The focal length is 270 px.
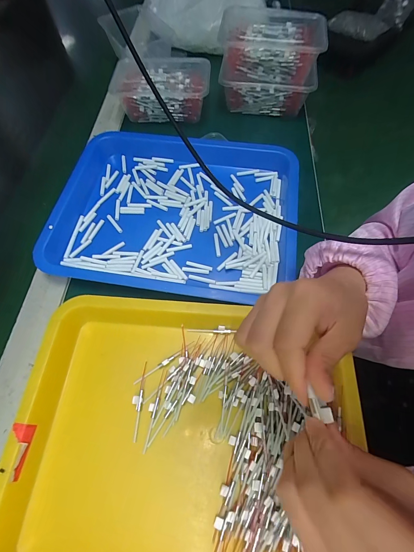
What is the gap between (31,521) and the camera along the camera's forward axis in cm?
23.4

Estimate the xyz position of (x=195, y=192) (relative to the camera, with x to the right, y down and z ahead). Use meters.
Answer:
(-0.018, -0.129, 0.421)

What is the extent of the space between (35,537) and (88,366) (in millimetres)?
141

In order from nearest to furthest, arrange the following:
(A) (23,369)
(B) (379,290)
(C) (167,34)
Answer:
(B) (379,290)
(A) (23,369)
(C) (167,34)

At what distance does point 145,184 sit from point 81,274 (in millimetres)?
182

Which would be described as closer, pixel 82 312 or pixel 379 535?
pixel 379 535

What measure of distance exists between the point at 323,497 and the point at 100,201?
42.2 cm

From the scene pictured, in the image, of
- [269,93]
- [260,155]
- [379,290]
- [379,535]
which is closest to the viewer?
[379,535]

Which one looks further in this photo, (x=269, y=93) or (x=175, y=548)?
(x=269, y=93)

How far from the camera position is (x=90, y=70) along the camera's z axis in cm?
121.2

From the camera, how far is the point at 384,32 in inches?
64.49

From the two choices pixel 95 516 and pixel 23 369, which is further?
pixel 23 369

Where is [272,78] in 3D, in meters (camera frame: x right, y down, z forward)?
(0.110, -0.332, 0.458)

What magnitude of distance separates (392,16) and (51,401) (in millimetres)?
2458

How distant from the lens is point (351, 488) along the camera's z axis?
0.403 ft

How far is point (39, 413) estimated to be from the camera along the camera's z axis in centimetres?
27.2

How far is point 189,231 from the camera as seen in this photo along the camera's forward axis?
0.39 m

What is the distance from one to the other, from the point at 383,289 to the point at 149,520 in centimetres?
30.0

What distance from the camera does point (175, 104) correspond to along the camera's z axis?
0.47m

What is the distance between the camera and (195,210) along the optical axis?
40.2 cm

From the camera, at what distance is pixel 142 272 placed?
362mm

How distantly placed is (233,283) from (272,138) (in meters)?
0.34

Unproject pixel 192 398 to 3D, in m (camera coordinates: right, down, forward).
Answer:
(-0.016, 0.132, 0.291)
